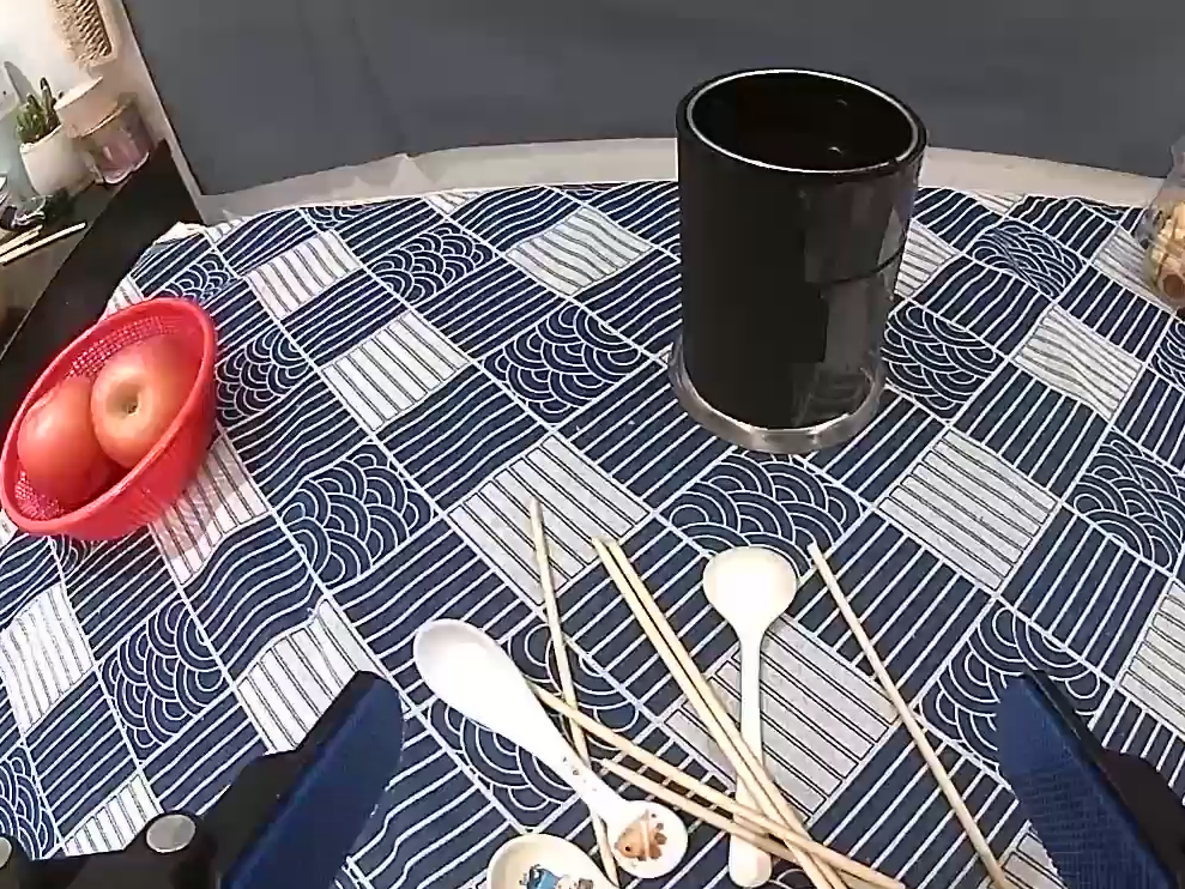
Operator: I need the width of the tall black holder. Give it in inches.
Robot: 3.8
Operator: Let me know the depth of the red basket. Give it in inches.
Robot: 12.5
